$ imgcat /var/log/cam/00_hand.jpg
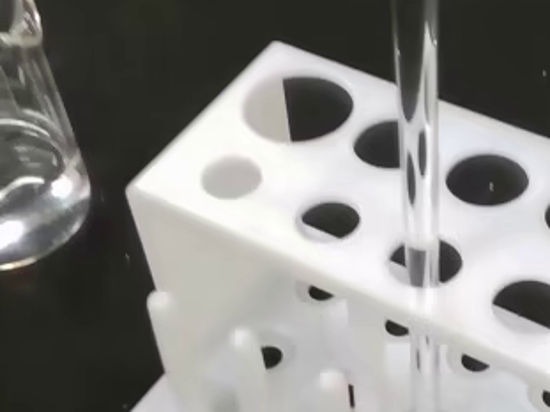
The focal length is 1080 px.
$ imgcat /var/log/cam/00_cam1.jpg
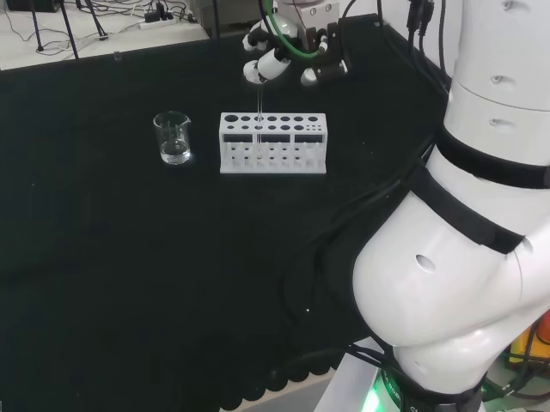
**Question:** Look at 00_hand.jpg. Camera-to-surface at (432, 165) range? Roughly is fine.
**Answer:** approx. 23 centimetres

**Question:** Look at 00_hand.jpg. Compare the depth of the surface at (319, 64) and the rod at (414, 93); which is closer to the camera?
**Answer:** the rod at (414, 93)

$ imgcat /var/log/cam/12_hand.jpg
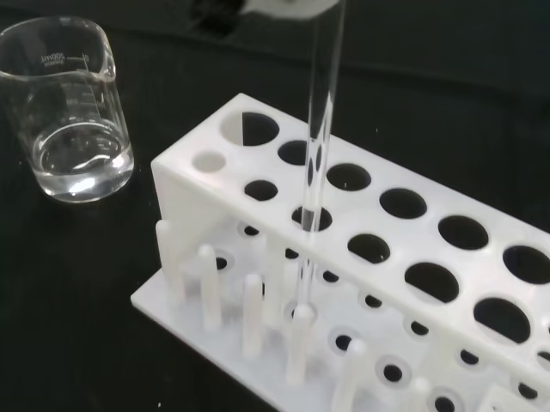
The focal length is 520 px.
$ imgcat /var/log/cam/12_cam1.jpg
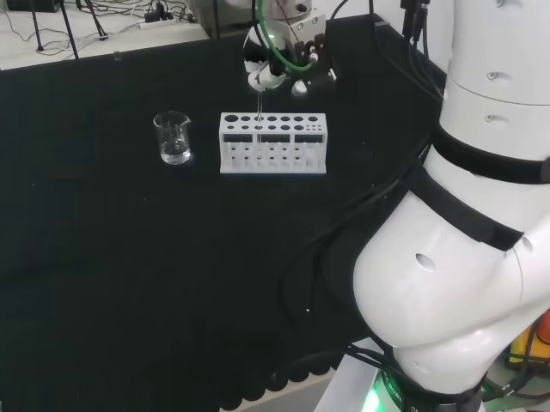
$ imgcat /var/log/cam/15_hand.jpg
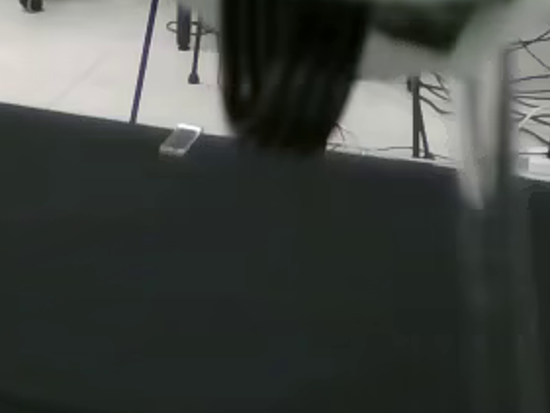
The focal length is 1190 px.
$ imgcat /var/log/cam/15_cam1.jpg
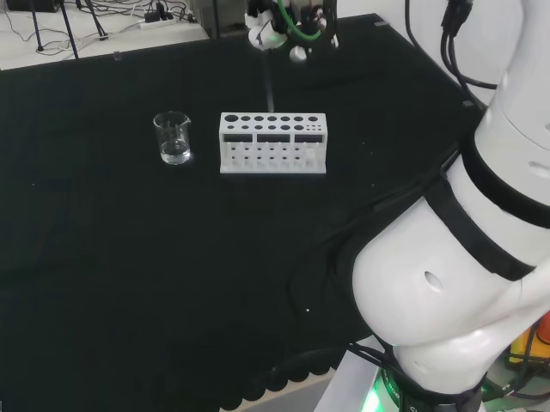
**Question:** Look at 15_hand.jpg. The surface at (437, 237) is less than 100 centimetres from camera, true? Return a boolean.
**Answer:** true

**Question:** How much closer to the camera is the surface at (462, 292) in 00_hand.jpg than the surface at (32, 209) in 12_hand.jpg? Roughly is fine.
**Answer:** 9 centimetres

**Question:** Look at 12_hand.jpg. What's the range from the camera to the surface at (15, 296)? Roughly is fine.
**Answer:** approx. 30 centimetres

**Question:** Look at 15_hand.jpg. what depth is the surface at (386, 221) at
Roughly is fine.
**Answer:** approx. 74 centimetres

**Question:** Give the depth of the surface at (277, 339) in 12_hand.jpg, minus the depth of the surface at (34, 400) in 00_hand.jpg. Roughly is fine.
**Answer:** -7 centimetres

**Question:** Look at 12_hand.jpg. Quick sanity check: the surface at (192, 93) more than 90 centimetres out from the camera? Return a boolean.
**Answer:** false

